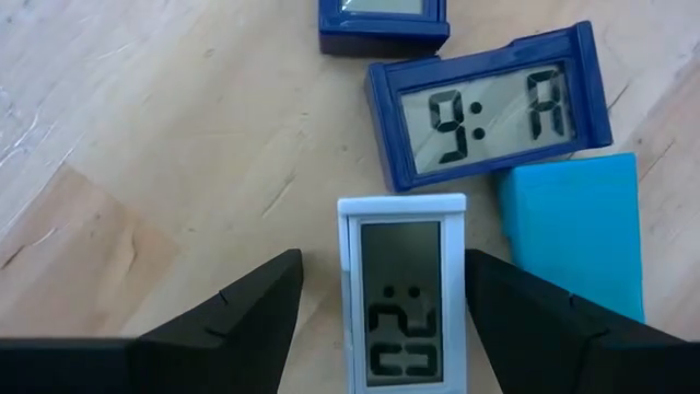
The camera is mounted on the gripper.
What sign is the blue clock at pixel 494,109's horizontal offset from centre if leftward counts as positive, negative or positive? negative
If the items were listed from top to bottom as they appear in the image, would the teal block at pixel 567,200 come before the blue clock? no
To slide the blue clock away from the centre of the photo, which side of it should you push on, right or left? left
